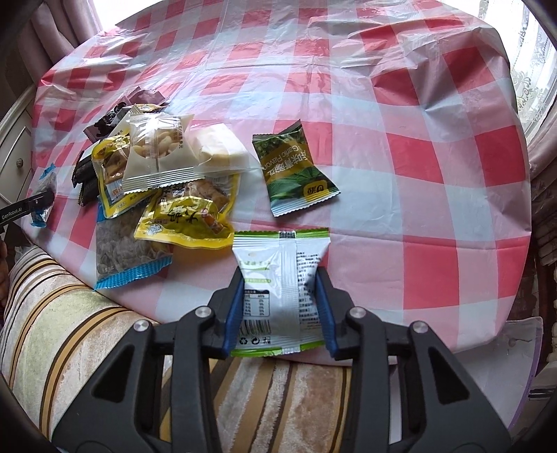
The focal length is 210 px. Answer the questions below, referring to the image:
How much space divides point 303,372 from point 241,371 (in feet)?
0.120

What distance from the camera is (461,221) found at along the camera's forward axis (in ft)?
0.458

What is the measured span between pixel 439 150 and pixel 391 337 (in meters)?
0.200

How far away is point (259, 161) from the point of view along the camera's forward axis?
0.176m

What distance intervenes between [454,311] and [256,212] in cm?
17.2

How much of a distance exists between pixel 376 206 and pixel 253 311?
0.376 ft

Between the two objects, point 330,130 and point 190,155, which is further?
point 330,130

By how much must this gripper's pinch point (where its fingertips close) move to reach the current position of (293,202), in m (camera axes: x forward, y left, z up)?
(0.021, -0.007, 0.047)

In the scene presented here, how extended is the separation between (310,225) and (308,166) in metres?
0.042

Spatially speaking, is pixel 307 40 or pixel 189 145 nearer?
pixel 189 145

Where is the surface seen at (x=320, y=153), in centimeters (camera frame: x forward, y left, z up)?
(17.6, -3.3, 5.4)

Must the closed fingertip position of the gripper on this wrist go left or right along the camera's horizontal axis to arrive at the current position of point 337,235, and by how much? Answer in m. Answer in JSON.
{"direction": "right", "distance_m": 0.037}

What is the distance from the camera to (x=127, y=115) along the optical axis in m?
0.158

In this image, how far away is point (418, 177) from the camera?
0.527ft

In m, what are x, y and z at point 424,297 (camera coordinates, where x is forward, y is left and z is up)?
(0.119, -0.101, -0.057)

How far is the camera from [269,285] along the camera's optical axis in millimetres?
107

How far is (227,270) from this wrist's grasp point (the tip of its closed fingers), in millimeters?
38

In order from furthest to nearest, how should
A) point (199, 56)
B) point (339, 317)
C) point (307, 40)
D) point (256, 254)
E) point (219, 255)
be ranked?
point (199, 56)
point (307, 40)
point (219, 255)
point (256, 254)
point (339, 317)

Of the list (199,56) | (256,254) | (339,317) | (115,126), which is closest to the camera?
(339,317)

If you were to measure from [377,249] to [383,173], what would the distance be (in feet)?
0.222

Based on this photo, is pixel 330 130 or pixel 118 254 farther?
pixel 330 130

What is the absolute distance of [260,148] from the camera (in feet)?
0.524

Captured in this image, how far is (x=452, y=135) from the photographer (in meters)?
0.165

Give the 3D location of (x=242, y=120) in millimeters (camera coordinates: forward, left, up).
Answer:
(202, 40, 99)

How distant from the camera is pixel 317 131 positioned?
18.8 cm

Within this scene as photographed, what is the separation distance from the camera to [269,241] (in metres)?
0.117

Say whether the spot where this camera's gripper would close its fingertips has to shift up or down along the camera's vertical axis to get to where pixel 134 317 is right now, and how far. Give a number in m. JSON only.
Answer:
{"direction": "down", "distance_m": 0.036}
